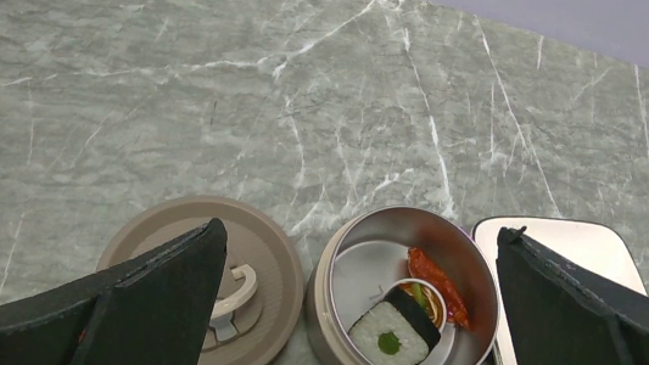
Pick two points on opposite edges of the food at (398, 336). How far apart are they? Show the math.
True size: about 4.1 cm
Opposite edges: (371, 309), (422, 361)
Apparent size = sqrt((422 - 371)^2 + (361 - 309)^2) = 73 px
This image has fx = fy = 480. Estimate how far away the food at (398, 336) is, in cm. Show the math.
Distance from the camera = focal length * true size / apparent size = 480 * 4.1 / 73 = 27.0 cm
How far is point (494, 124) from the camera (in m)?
0.458
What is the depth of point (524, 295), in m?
0.121
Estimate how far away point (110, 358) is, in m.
0.088
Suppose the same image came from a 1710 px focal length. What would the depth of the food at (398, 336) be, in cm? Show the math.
Distance from the camera = focal length * true size / apparent size = 1710 * 4.1 / 73 = 96.0 cm
